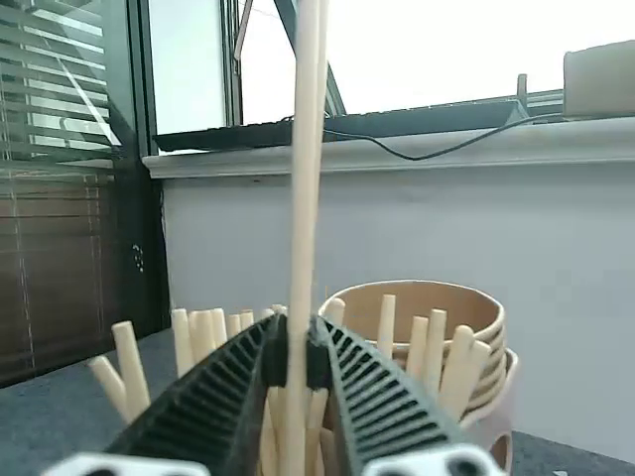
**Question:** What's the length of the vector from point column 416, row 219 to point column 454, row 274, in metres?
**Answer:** Roughly 0.062 metres.

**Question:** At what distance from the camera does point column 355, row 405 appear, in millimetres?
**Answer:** Roughly 91 millimetres.

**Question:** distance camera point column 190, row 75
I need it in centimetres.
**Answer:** Roughly 72.6 centimetres.

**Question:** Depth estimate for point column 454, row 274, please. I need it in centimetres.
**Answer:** Roughly 41.5 centimetres.

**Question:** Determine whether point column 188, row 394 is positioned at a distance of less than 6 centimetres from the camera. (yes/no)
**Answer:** No.

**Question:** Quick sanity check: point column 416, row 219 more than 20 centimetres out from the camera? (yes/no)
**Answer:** Yes.

